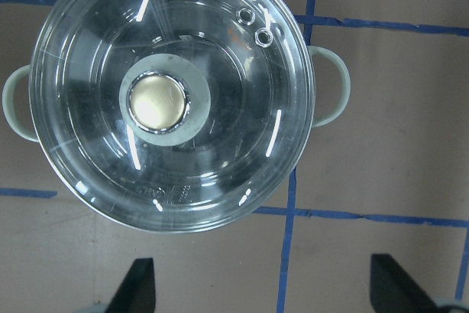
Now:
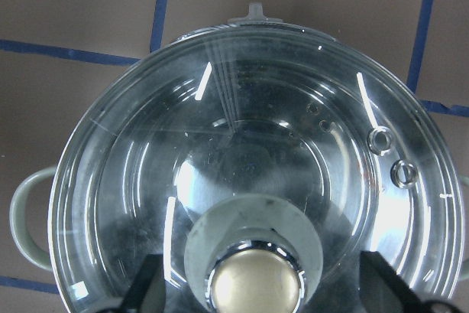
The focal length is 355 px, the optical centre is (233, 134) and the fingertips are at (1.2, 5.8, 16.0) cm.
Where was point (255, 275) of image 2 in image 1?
[156, 91]
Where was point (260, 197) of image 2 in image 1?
[164, 55]
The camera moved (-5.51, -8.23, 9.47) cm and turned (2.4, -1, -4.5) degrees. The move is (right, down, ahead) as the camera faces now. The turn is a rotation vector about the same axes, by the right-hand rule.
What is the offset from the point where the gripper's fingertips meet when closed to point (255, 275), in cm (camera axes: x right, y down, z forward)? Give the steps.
Match in image 1: (156, 91)
Lens distortion: small
Corrected for the turn = (156, 91) rotated by (-2.4, 1, 4.5) degrees = (166, 101)
Disparity in y = 101 - 275 = -174 px
Pixels from centre = 101 - 134 = -33 px
Depth = (focal length * move down - pixels from centre * move ahead) / disparity = (355 * (-8.23) - (-33) * 9.47) / (-174) = (-2921.65 - (-312.51)) / (-174) = -2609.14 / (-174) = 15.0 cm
Right of the camera = (x - centre x) * depth / focal length = (255 - 233) * 15.0 / 355 = 0.9 cm
Down from the camera = (y - centre y) * depth / focal length = (275 - 134) * 15.0 / 355 = 6.0 cm
From the fingertips = (right, down, depth) - fingertips = (0.9, 6.0, 15.0) - (1.2, 5.8, 16.0) = (-0.3, 0.2, -1.0) cm
Is that point where the fingertips would close? yes
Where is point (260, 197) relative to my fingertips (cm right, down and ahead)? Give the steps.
Match in image 1: (164, 55)
Lens distortion: small
Corrected for the turn = (164, 55) rotated by (-2.4, 1, 4.5) degrees = (177, 66)
Disparity in y = 66 - 197 = -131 px
Pixels from centre = 66 - 134 = -68 px
Depth = (focal length * move down - pixels from centre * move ahead) / disparity = (355 * (-8.23) - (-68) * 9.47) / (-131) = (-2921.65 - (-643.96)) / (-131) = -2277.69 / (-131) = 17.4 cm
Right of the camera = (x - centre x) * depth / focal length = (260 - 233) * 17.4 / 355 = 1.3 cm
Down from the camera = (y - centre y) * depth / focal length = (197 - 134) * 17.4 / 355 = 3.1 cm
From the fingertips = (right, down, depth) - fingertips = (1.3, 3.1, 17.4) - (1.2, 5.8, 16.0) = (0.1, -2.7, 1.4) cm
Is that point where the fingertips would close? no
